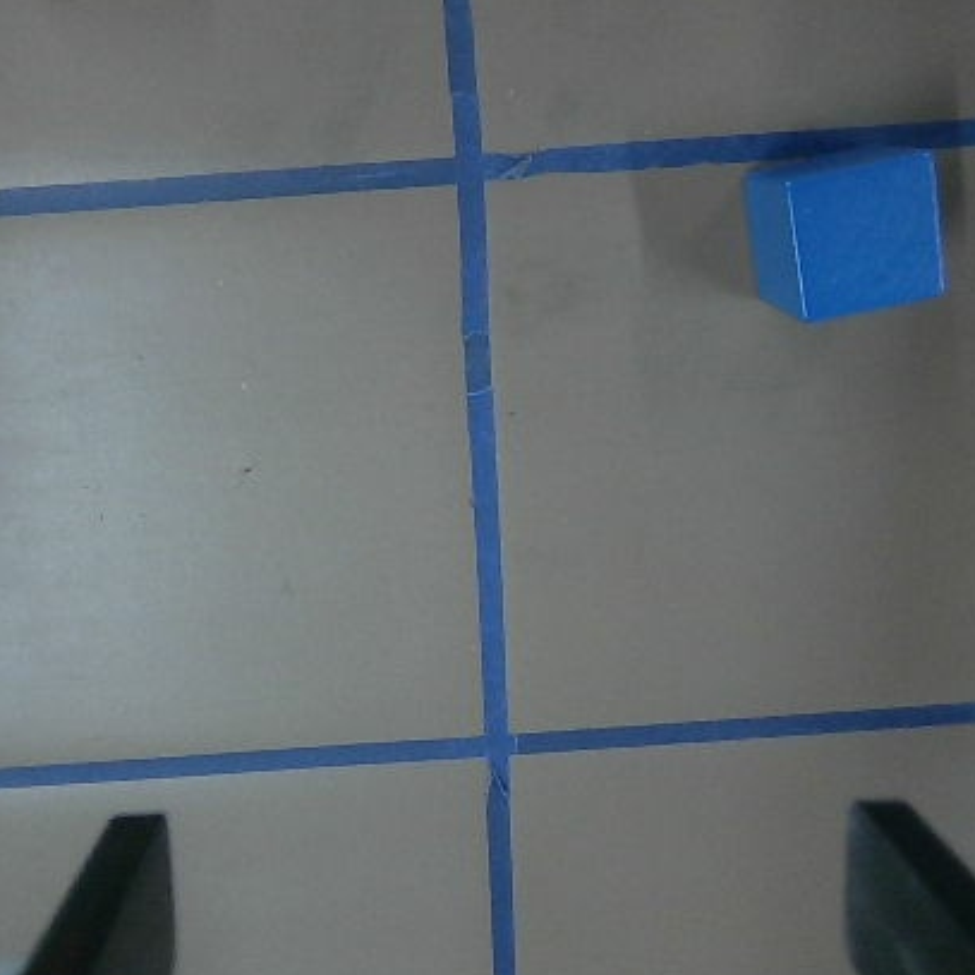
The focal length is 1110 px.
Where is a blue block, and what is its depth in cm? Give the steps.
Position in the image: (842, 226)
Endpoints: (754, 247), (939, 222)
Apparent size = √((939 - 754)² + (247 - 222)²) = 187 px
Actual size ≈ 6.2 cm
Distance = focal length · actual size / apparent size = 1110 · 6.2 / 187 = 36.8 cm
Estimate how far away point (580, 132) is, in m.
0.41
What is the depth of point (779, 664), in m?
0.46
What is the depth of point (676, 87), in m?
0.40
